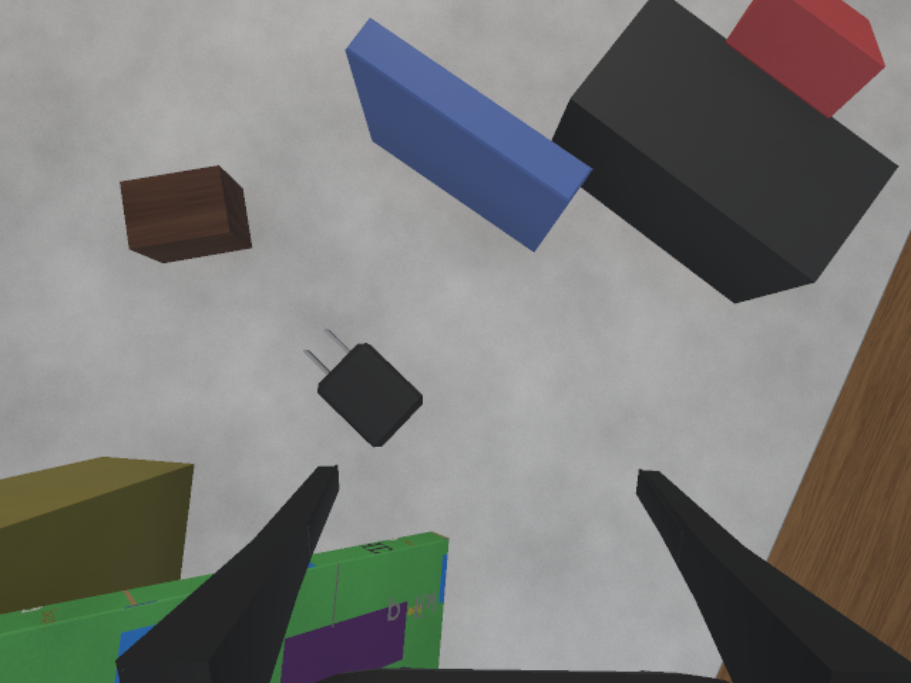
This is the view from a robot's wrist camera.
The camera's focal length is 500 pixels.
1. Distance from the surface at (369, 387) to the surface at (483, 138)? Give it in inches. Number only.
4.2
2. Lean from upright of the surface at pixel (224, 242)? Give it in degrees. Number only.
0
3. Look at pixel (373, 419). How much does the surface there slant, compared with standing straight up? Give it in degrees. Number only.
90
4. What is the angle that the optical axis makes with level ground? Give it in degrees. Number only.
85
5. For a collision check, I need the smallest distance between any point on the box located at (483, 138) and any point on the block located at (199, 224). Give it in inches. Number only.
2.5
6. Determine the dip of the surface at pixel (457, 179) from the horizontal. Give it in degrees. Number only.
90
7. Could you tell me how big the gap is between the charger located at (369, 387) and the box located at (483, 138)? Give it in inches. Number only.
3.1
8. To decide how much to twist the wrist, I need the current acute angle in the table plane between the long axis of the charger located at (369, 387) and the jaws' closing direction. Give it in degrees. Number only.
43
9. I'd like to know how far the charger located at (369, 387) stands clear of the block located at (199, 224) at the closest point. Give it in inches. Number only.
2.1
